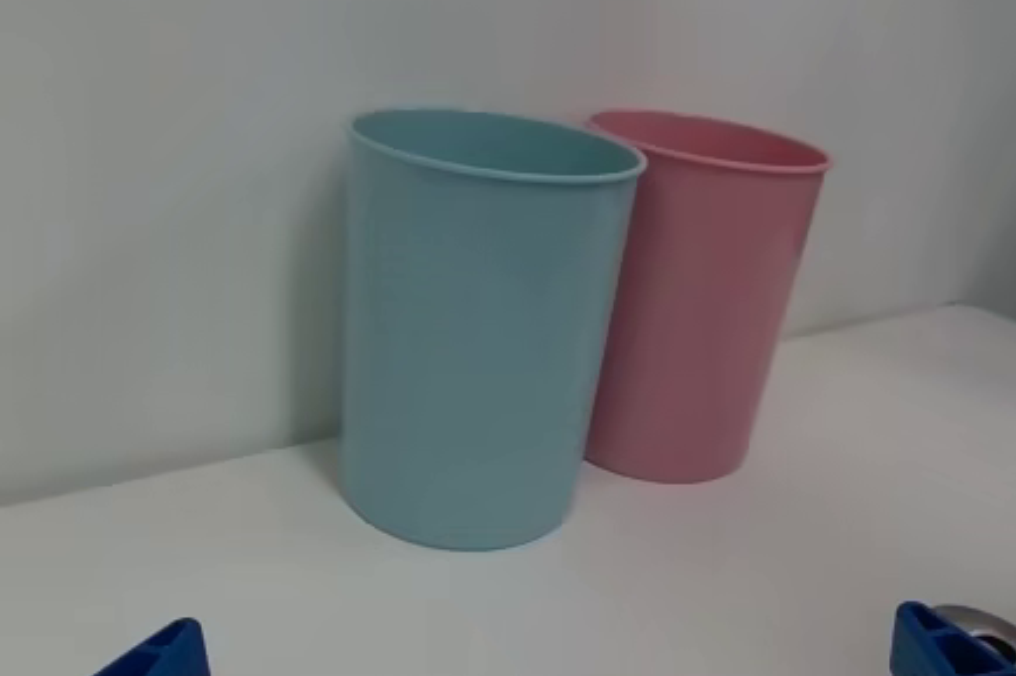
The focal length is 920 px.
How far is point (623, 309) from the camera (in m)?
0.578
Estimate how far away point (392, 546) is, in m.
0.514
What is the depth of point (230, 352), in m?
0.552
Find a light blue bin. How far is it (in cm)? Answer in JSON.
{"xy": [481, 293], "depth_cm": 45.2}
